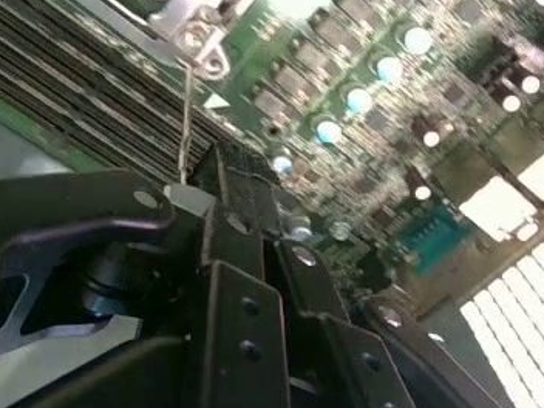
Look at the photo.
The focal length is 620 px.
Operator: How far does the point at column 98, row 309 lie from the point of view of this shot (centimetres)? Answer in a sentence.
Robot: From where the picture was taken, the point at column 98, row 309 is about 10.4 centimetres away.
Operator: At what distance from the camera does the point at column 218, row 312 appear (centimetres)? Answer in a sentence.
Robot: The point at column 218, row 312 sits 8.6 centimetres from the camera.
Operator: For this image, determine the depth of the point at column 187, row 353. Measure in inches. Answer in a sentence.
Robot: The camera is separated from the point at column 187, row 353 by 3.3 inches.
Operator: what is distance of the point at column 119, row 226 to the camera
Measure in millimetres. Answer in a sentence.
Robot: Measured from the camera, the point at column 119, row 226 is 99 millimetres away.
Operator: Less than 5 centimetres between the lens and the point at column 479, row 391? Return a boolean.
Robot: False
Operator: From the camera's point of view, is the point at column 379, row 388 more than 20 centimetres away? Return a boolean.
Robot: False
